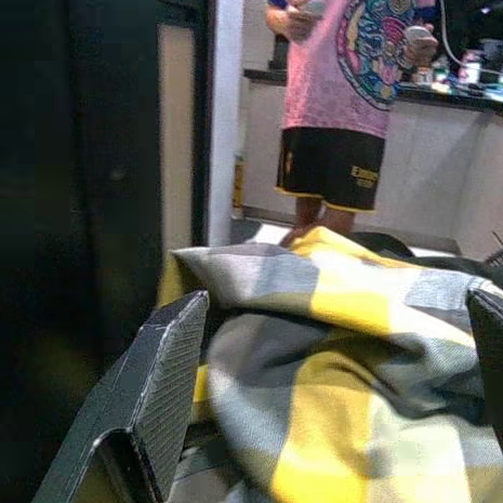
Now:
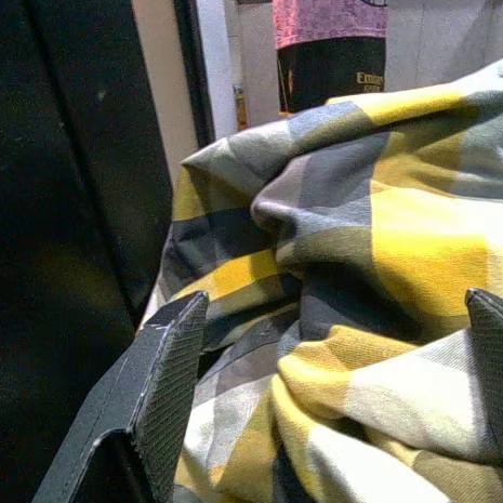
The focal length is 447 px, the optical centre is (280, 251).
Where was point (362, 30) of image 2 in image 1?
[363, 127]
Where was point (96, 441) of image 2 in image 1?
on the gripper
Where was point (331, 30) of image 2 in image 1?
[334, 121]
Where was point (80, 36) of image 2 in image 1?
[113, 119]
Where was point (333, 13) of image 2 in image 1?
[339, 107]
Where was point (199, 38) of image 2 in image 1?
[211, 110]
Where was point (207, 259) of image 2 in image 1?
hidden
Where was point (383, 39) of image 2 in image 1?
[382, 140]
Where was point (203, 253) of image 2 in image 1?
hidden
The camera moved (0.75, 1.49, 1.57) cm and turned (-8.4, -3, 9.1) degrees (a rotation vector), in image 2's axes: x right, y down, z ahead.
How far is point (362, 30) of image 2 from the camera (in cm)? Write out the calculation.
In image 1: (363, 127)
Lens distortion: small
Without the rotation = (363, 127) rotated by (8.4, 3, -9.1) degrees = (365, 37)
Disparity in y = 37 - 30 = 7 px, too small to triangulate
Depth by eye ≈ 108.8 cm
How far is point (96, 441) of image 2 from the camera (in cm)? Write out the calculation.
In image 1: it moves with the camera, so can't triangulate
Depth by eye ≈ 6.7 cm
